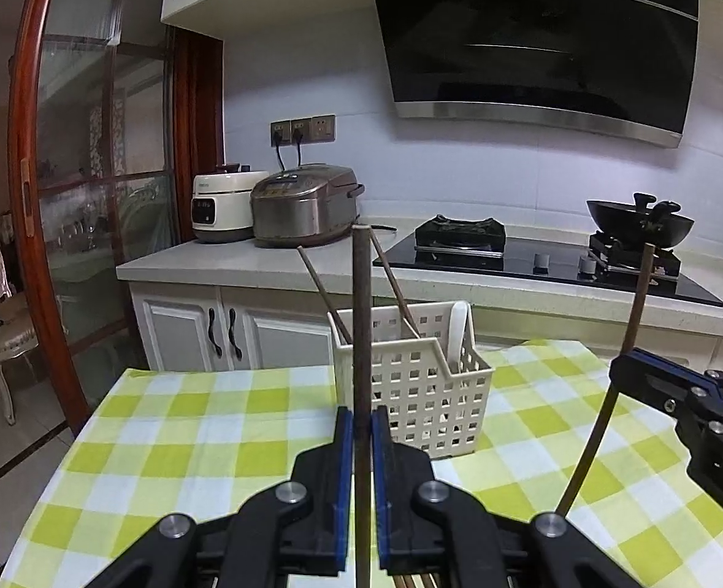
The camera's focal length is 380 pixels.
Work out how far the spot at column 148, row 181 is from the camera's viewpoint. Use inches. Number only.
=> 49
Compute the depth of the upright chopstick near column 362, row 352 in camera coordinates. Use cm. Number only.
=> 11
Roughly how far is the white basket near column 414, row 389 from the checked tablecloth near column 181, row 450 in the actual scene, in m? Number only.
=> 0.28
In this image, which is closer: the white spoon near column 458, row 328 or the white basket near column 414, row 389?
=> white basket
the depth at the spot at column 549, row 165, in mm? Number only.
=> 1050
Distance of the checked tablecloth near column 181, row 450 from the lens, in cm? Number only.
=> 38
